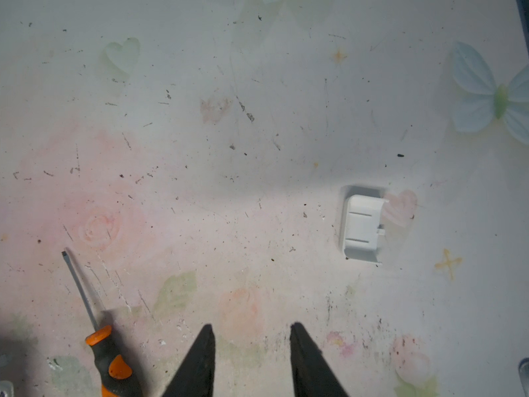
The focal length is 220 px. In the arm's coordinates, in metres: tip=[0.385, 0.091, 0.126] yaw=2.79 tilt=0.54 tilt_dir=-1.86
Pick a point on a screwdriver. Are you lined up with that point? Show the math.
Screwdriver: at (119, 381)
Going straight down, the gripper lands at: (251, 275)
Error right in the picture ≈ -0.109 m
Error up in the picture ≈ -0.076 m
Picture right, in the arm's axes = (cos(yaw), sin(yaw)) = (cos(2.79), sin(2.79)) = (-0.939, 0.344)
Picture up, in the arm's axes = (-sin(yaw), cos(yaw)) = (-0.344, -0.939)
Move = error right × picture right + error up × picture up = -0.109 × (-0.939, 0.344) + (-0.076) × (-0.344, -0.939) = (0.128, 0.034) m
Goal = tip + move = (0.385, 0.091) + (0.128, 0.034) = (0.513, 0.125) m
Distance to move = √(0.128² + 0.034²) = 0.132 m
Lined up (within 0.02 m)? 0.132 ≥ 0.02, so no
